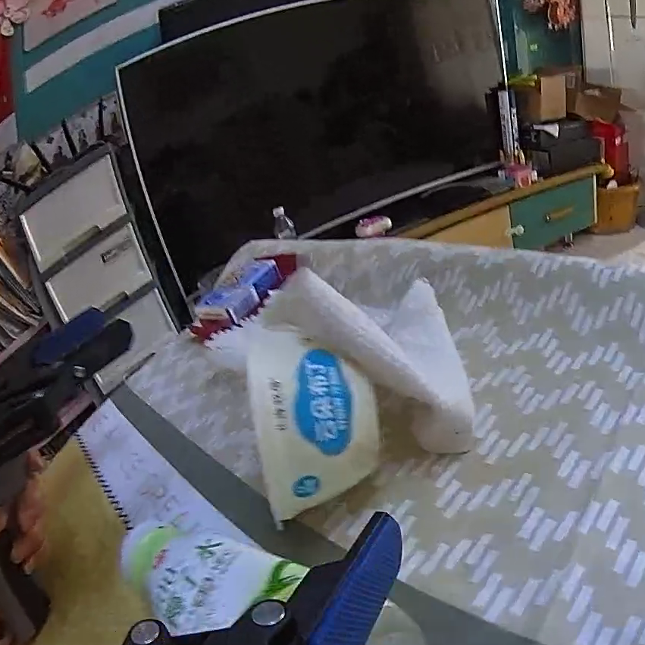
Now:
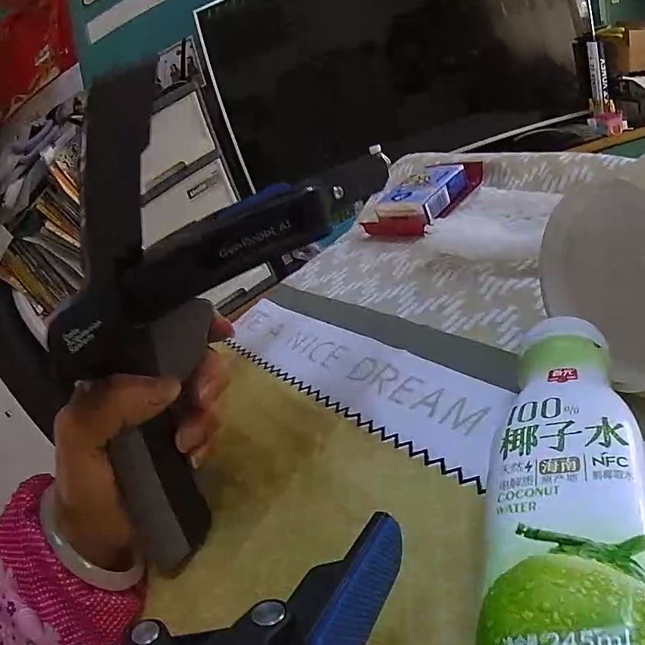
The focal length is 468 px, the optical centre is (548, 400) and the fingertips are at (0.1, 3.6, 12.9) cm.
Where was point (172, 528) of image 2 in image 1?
[21, 615]
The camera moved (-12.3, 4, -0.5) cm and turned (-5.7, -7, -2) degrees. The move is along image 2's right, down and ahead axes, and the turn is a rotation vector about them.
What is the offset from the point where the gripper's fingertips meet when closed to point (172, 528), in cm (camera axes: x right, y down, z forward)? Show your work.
In image 1: (21, 615)
Lens distortion: too large to triangulate
Depth ~ 16.0 cm
Right of the camera ~ -17.7 cm
Down from the camera ~ 6.0 cm
From the fingertips = (right, down, depth) - fingertips = (-17.7, 6.0, 16.0) - (0.1, 3.6, 12.9) = (-17.8, 2.4, 3.1) cm
Would closing now pinch that exact spot? no
